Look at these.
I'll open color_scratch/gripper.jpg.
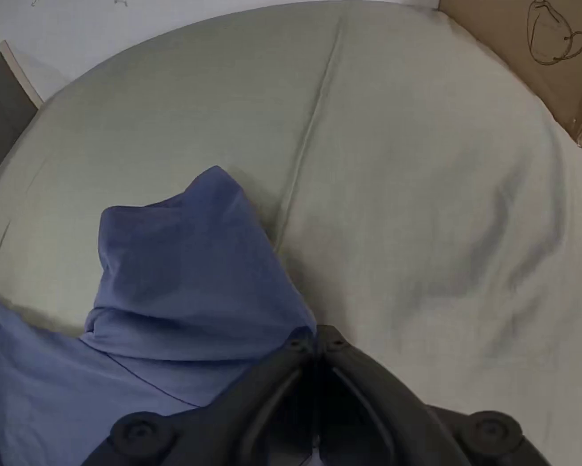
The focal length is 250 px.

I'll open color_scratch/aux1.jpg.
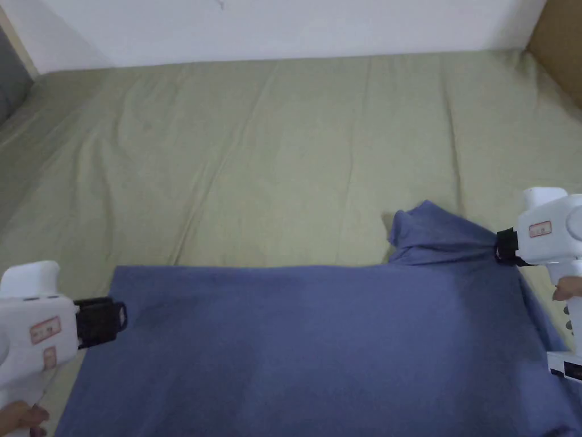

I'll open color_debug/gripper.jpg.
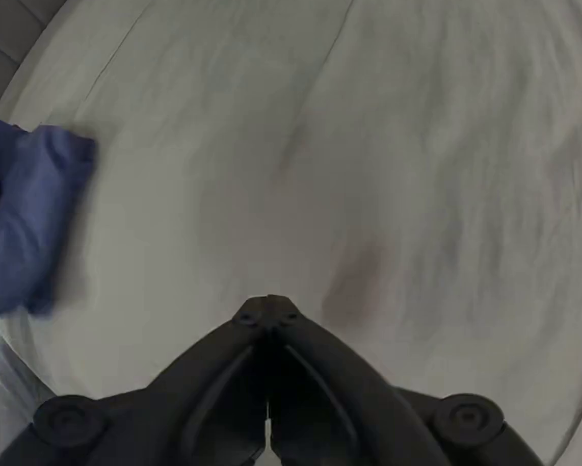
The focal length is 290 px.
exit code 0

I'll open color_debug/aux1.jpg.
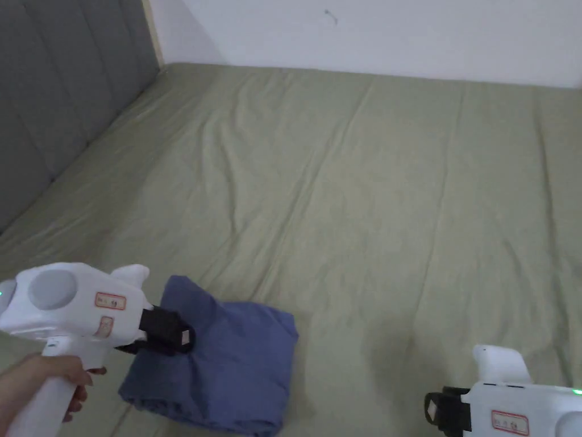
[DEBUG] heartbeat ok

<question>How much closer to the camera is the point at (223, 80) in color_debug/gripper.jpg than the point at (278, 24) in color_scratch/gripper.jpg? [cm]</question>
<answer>19.3 cm</answer>
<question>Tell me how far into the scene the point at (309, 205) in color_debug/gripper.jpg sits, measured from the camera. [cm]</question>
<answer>15.2 cm</answer>
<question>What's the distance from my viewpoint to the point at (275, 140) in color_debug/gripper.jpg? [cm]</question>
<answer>16.6 cm</answer>
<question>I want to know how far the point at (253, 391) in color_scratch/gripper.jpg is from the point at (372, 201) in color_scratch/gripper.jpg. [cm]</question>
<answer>14.5 cm</answer>
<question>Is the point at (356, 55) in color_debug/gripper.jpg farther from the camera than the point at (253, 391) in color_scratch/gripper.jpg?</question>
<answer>yes</answer>
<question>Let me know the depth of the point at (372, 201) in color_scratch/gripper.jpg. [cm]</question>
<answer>17.1 cm</answer>
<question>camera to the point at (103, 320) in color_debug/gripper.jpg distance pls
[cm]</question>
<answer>17.3 cm</answer>
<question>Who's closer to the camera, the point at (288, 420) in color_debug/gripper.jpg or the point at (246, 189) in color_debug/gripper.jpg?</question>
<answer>the point at (288, 420) in color_debug/gripper.jpg</answer>
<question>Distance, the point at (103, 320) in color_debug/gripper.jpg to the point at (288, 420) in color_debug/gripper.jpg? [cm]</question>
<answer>15.8 cm</answer>
